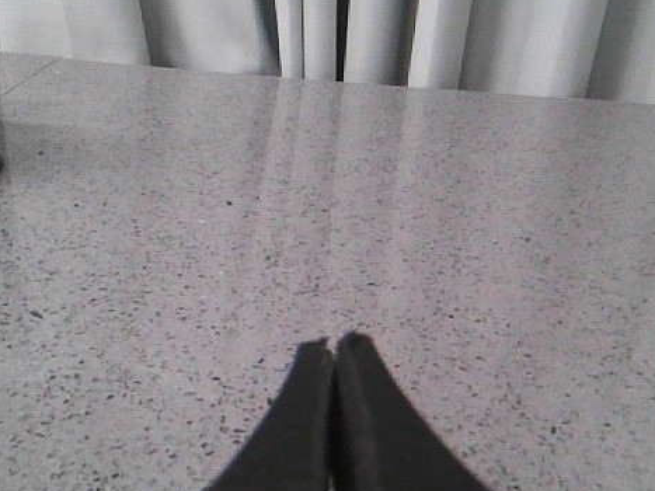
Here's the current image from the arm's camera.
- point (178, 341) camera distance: 26 centimetres
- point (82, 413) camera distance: 22 centimetres
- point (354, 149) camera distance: 45 centimetres
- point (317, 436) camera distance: 8 centimetres
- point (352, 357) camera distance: 10 centimetres
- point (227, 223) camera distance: 35 centimetres
